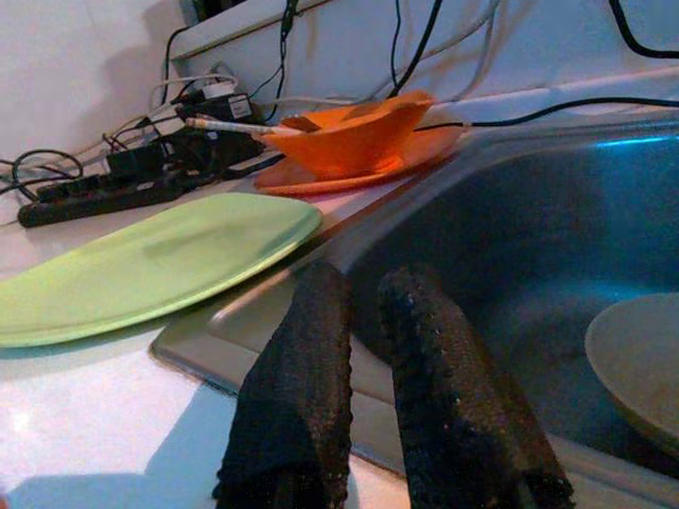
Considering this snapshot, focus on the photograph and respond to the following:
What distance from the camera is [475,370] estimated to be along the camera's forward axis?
0.213ft

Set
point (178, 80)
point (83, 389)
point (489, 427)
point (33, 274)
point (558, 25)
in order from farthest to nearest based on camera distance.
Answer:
1. point (178, 80)
2. point (558, 25)
3. point (33, 274)
4. point (83, 389)
5. point (489, 427)

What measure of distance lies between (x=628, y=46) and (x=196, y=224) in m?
0.449

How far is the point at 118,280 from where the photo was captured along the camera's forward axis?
306 mm

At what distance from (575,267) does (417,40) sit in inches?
12.75

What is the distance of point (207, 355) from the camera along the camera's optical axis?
196 mm

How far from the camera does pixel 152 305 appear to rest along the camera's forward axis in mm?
240

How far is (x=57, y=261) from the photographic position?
0.360 meters

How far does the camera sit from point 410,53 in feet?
1.738

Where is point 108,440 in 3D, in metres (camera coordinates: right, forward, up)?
(-0.092, 0.166, -0.077)

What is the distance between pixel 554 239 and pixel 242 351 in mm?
352

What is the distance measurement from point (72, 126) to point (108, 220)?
11.48 inches

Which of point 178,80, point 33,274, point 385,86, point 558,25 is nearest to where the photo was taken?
point 33,274

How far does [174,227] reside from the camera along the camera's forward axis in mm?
403

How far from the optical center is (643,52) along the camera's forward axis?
15.69 inches

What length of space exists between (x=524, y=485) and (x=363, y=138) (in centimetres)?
35.6

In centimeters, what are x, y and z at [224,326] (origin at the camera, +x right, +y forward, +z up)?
(-6.1, 22.0, -4.1)

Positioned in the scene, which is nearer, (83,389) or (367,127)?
(83,389)

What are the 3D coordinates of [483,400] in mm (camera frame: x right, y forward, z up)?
(21, 61, -22)

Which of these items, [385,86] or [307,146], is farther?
[385,86]

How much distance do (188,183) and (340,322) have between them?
572 mm

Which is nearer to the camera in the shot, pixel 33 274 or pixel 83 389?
pixel 83 389

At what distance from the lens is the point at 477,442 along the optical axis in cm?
5.7
